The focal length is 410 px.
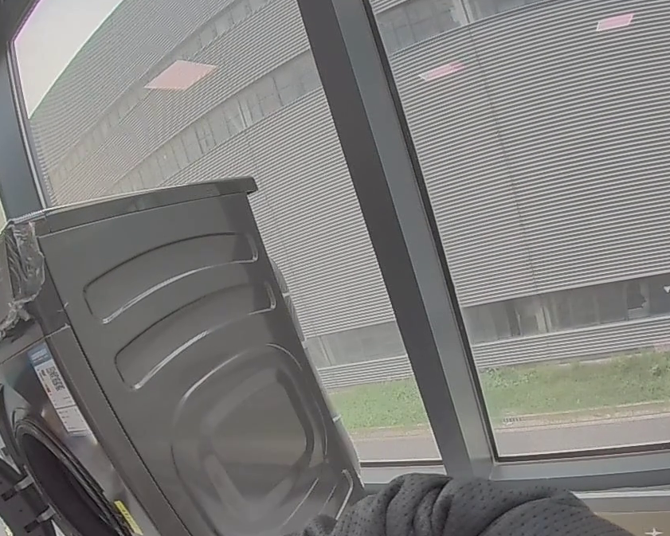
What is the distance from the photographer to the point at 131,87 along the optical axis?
1.168 metres

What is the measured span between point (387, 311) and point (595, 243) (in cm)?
46.8

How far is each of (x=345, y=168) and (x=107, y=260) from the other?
1.789ft

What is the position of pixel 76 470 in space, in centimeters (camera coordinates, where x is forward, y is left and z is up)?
(50.1, 37.4, -25.6)

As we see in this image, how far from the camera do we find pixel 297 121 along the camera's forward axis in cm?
92.7

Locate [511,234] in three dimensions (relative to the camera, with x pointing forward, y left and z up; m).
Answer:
(0.762, -0.336, 0.074)

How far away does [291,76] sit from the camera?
91.1cm

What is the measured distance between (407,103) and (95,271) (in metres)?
0.619

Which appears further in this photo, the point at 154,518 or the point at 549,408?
the point at 549,408

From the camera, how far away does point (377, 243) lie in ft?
2.515

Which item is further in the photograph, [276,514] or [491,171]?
[491,171]

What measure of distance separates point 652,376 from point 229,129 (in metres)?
1.117

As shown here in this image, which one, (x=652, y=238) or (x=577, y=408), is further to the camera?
(x=577, y=408)

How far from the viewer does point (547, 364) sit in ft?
2.573

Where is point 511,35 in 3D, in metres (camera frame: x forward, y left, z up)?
(0.672, -0.291, 0.434)

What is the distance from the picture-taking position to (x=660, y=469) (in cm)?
63.0

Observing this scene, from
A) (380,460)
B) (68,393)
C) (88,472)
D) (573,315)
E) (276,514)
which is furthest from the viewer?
(380,460)

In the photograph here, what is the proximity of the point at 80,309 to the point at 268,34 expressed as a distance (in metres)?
0.745

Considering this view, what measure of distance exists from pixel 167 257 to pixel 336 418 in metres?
0.419

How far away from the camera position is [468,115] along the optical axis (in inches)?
29.18

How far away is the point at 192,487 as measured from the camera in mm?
473

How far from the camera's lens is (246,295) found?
25.80 inches

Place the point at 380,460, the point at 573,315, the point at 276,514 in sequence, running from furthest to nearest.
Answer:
1. the point at 380,460
2. the point at 573,315
3. the point at 276,514
